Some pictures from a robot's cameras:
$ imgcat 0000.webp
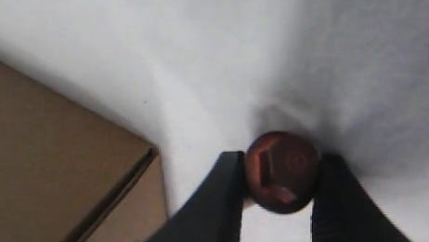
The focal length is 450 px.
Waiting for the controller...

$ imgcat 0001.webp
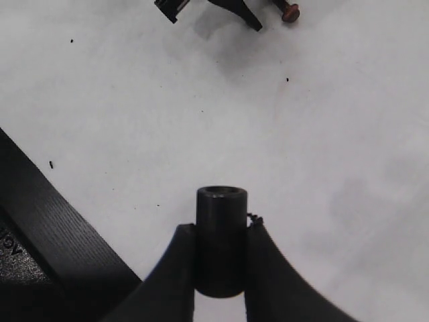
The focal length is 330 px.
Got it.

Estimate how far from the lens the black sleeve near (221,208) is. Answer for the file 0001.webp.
Approximately 10.5 cm.
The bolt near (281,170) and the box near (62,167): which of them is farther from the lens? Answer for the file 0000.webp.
It would be the box.
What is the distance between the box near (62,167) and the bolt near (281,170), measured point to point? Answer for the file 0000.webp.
Looks like 7.9 cm.
